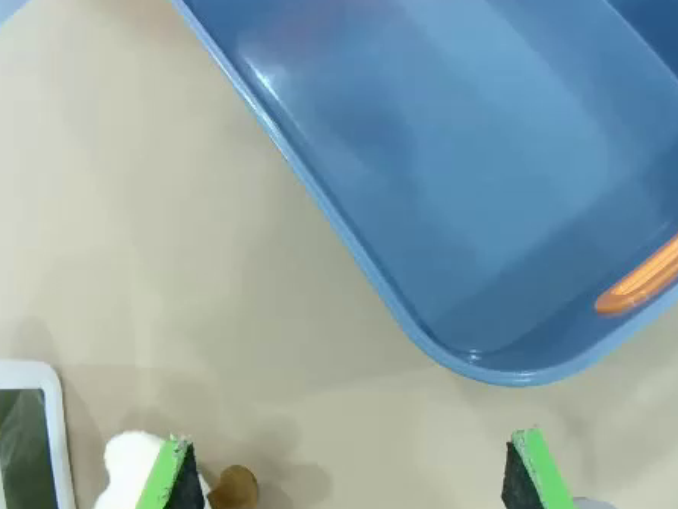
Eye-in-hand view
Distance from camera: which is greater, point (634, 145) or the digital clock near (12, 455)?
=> point (634, 145)
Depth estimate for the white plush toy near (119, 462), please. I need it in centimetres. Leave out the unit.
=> 21.6
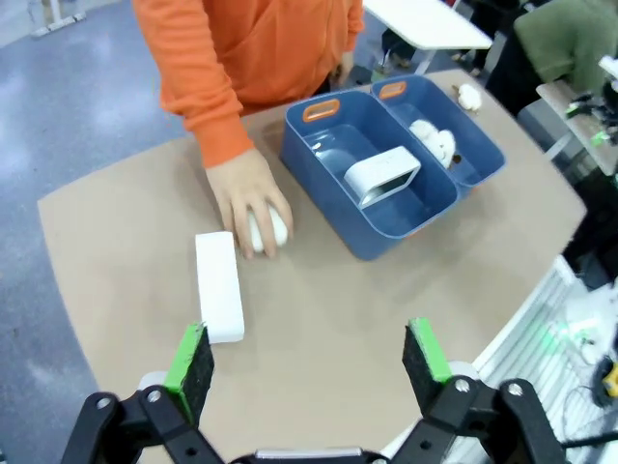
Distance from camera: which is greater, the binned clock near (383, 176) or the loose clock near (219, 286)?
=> binned clock
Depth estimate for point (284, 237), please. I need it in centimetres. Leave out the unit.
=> 48.5
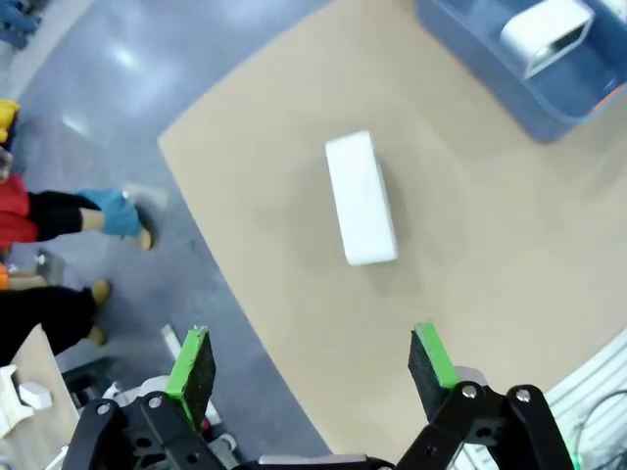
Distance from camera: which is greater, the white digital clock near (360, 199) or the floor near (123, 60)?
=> floor
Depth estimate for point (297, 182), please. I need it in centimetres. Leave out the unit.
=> 44.2
